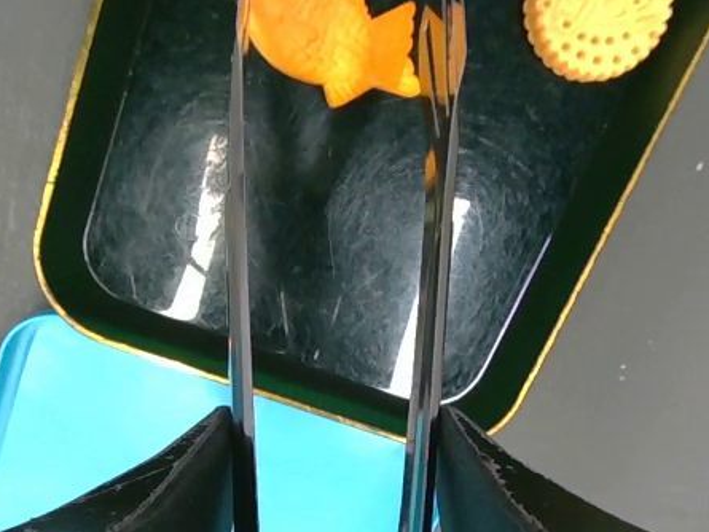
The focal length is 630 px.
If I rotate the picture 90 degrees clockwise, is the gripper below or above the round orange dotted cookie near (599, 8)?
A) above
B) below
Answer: A) above
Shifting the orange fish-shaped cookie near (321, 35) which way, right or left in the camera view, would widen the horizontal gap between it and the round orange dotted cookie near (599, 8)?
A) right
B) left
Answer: B) left
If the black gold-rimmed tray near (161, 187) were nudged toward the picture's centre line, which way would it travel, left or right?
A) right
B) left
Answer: A) right
